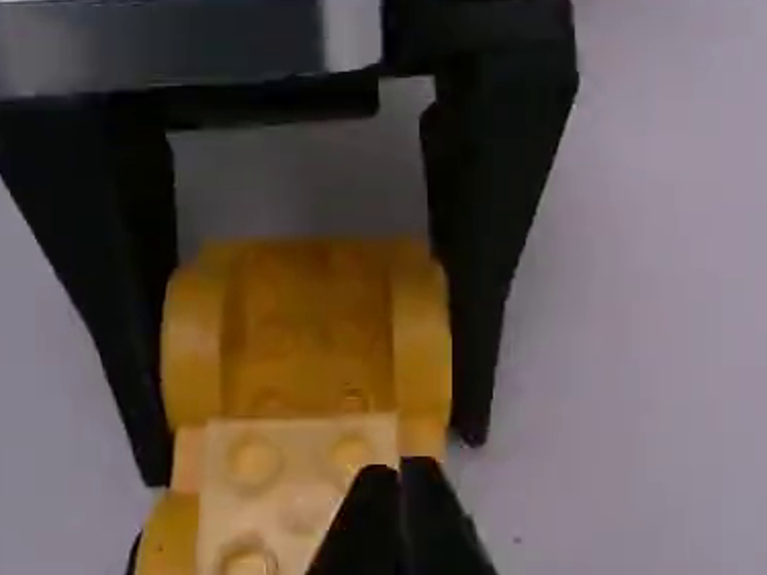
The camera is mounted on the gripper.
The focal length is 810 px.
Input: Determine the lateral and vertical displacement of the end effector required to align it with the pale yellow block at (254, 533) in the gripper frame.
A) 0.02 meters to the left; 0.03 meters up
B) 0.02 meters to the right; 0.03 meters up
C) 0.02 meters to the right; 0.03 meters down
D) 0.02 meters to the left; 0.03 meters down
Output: D) 0.02 meters to the left; 0.03 meters down
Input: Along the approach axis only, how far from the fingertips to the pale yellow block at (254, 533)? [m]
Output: 0.03 meters
